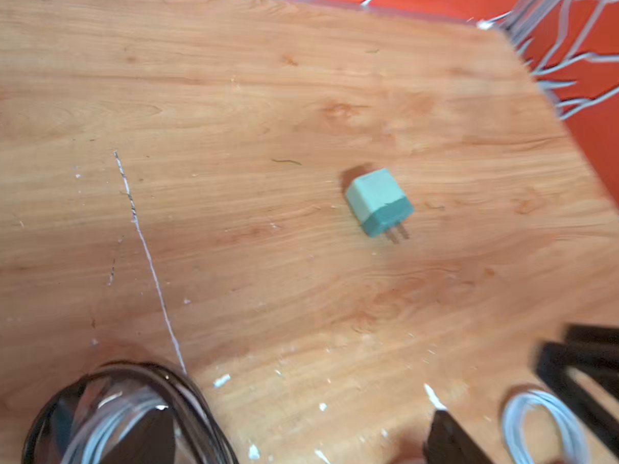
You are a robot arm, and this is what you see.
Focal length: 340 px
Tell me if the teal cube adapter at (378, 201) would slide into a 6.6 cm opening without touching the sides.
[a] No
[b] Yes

b

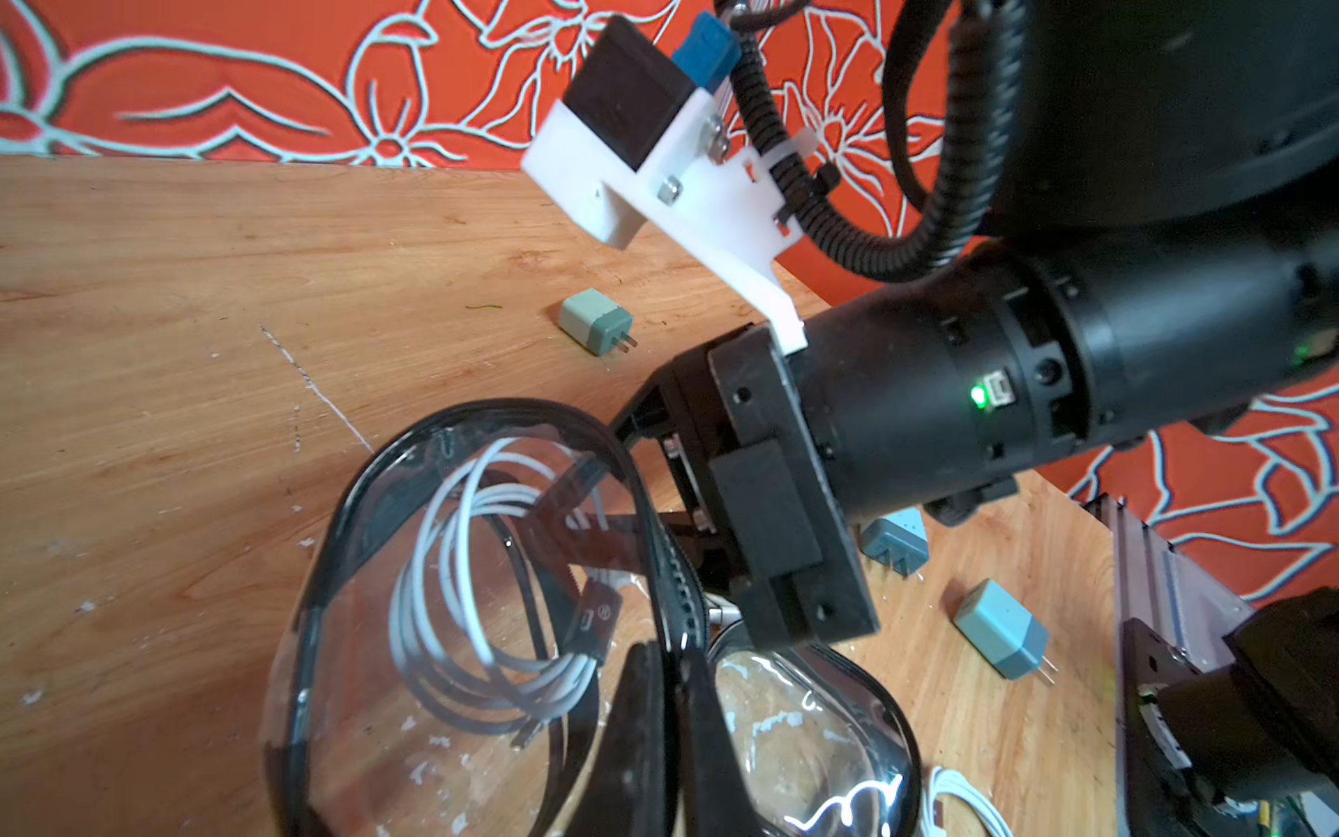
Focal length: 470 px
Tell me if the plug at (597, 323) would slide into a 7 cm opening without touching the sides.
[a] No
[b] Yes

b

